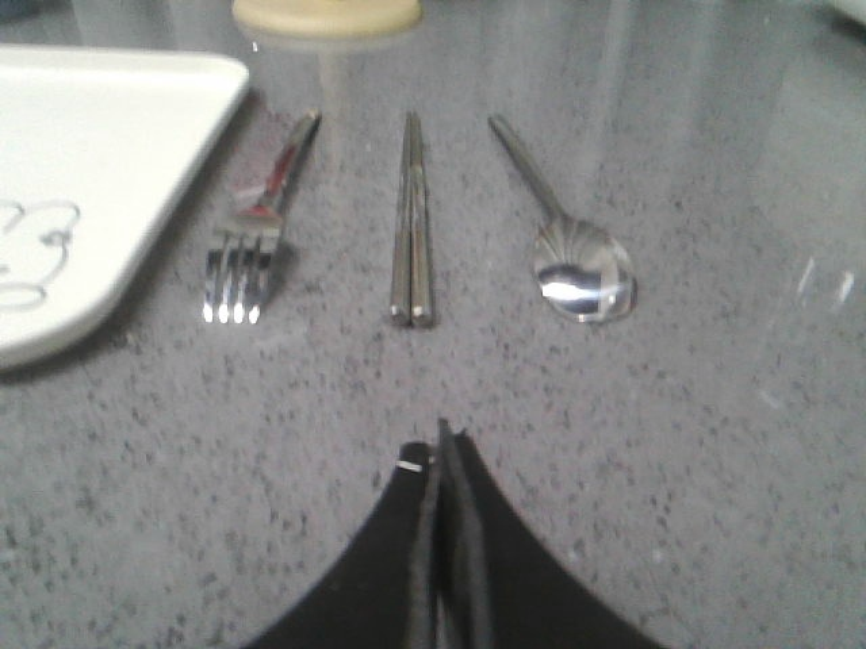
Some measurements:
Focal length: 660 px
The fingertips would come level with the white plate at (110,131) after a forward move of 24 centimetres.
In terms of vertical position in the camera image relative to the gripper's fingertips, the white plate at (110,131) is further up.
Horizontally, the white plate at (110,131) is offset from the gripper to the left.
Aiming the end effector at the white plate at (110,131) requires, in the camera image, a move up.
